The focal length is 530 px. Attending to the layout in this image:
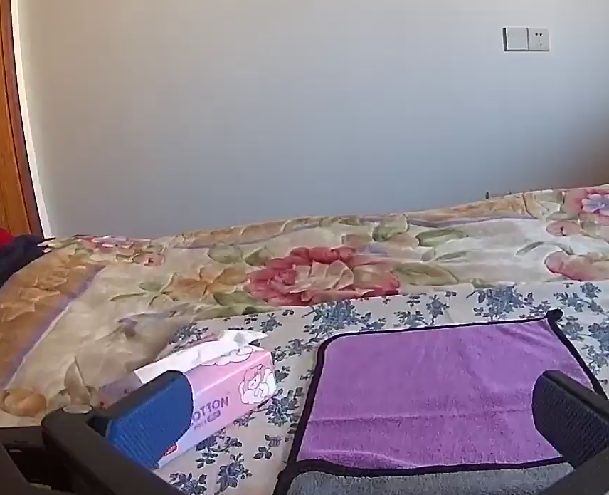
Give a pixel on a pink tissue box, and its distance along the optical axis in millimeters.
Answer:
(219,394), 486 millimeters

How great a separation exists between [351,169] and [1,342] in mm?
1418

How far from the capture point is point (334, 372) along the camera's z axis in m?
0.577

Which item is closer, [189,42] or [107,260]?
[107,260]

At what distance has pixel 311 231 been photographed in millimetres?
1132

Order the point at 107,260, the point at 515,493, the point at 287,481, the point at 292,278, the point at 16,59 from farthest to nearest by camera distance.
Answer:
the point at 16,59
the point at 107,260
the point at 292,278
the point at 287,481
the point at 515,493

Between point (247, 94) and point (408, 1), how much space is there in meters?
0.660

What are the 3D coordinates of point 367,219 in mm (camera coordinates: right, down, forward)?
(138, -61, 1163)

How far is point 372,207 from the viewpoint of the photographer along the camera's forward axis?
76.28 inches

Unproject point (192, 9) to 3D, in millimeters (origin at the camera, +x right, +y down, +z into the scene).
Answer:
(-428, -863, 1776)

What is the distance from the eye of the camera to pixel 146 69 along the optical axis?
1.855 meters

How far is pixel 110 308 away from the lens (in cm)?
86.2

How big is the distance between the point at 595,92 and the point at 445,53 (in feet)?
1.963

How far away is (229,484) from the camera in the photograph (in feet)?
1.365

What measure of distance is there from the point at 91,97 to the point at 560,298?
1837mm

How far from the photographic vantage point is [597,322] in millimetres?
592

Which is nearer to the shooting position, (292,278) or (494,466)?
(494,466)

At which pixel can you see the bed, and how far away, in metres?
[333,258], 1.001 metres

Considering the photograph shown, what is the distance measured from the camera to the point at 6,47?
5.751 feet

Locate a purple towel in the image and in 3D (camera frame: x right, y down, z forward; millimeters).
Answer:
(432,387), at (129, 143, 516)
